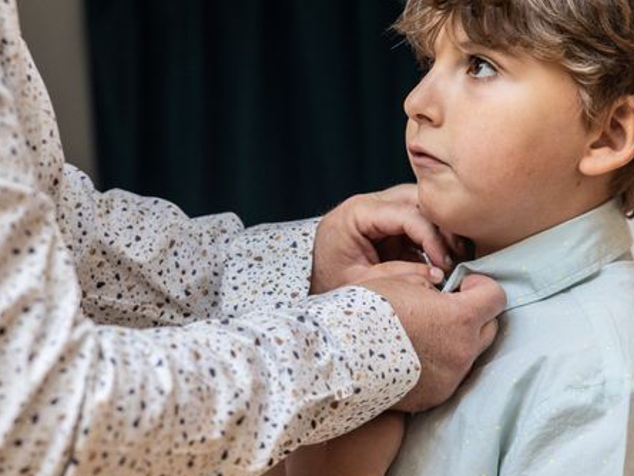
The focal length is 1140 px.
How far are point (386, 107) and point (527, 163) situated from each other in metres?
1.17

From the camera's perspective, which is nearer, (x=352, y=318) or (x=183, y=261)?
(x=352, y=318)

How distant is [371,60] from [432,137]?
1.15m

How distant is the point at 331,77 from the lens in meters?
2.24

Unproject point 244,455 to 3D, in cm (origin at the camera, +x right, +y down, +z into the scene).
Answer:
(-5, 14, 75)

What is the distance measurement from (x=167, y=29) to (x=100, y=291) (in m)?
1.64

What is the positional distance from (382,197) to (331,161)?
113cm

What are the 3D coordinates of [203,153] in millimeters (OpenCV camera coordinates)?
(-254, -189, 2537)

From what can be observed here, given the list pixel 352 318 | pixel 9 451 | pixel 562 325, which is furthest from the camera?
pixel 562 325

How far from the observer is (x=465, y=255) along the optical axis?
114 centimetres

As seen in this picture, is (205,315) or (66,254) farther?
(205,315)

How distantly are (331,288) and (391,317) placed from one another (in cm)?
25

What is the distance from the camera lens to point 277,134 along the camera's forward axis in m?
2.42

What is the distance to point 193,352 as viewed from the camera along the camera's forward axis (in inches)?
29.1

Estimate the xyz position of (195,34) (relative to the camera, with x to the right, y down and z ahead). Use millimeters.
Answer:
(-265, -444, 2487)

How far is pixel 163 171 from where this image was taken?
8.94 feet

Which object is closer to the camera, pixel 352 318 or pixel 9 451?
pixel 9 451

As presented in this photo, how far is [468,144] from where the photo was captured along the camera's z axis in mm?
1000

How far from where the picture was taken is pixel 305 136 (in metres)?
2.34

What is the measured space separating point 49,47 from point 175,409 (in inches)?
102

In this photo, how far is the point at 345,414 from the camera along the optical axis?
2.71ft

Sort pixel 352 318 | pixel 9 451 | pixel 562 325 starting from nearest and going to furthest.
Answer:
pixel 9 451, pixel 352 318, pixel 562 325

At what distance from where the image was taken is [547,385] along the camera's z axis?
0.94 metres
